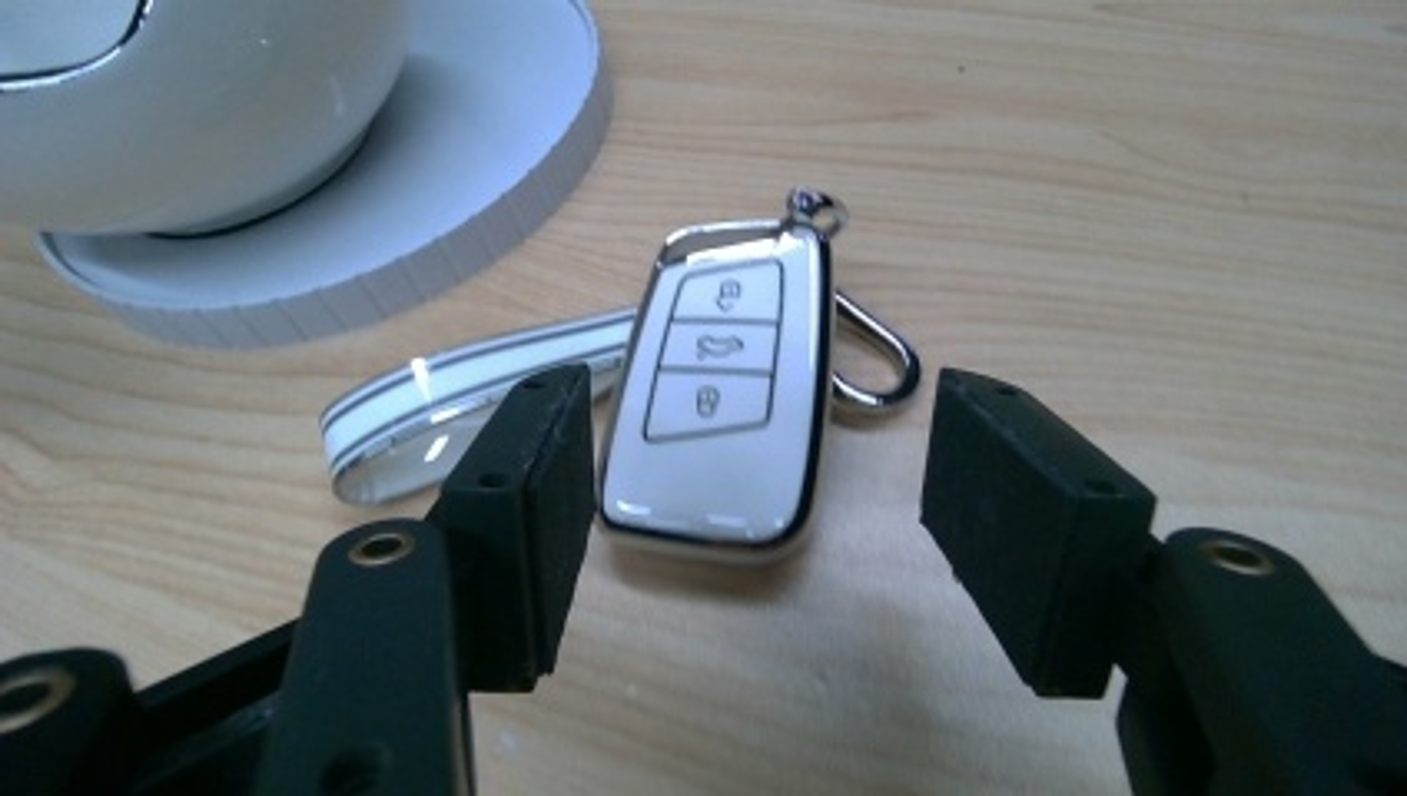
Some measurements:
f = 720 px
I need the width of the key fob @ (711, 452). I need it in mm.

37 millimetres

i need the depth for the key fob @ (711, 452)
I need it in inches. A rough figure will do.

5 inches

